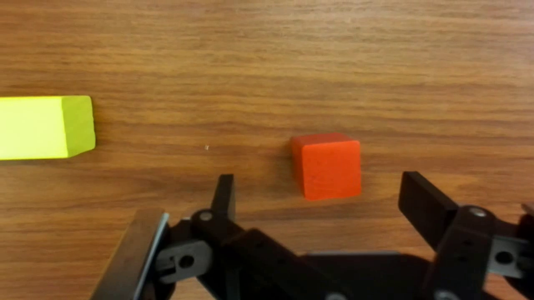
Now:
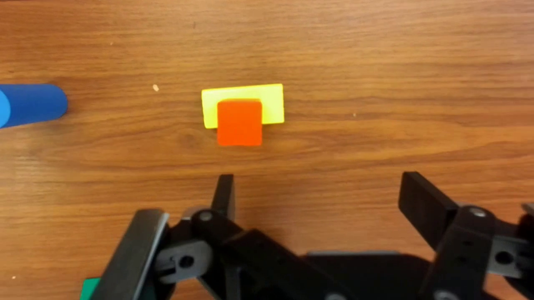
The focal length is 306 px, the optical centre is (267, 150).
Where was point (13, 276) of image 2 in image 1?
out of view
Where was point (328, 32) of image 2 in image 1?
[156, 21]
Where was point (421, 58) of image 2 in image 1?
[297, 71]
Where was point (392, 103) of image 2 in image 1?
[256, 133]
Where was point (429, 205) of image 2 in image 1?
on the gripper
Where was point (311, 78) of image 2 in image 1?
[133, 88]
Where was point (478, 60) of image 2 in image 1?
[376, 78]
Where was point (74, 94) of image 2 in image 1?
out of view
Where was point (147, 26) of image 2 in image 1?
out of view
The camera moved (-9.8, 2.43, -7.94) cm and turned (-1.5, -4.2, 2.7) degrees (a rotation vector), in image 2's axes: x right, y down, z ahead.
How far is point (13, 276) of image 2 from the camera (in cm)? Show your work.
Match in image 1: out of view, so can't triangulate
Depth by eye ~ 28.4 cm
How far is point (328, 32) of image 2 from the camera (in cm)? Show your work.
Match in image 1: (156, 21)
Lens distortion: small
Without the rotation = (156, 21) rotated by (1.5, 4.2, -2.7) degrees = (174, 20)
Parallax in x = 174 - 328 = -154 px
Pixels from centre = 174 - 267 = -93 px
Depth = (focal length * move right - pixels from centre * move ahead) / parallax = (306 * (-9.8) - (-93) * (-7.94)) / (-154) = (-2998.8 - 738.42) / (-154) = -3737.22 / (-154) = 24.3 cm
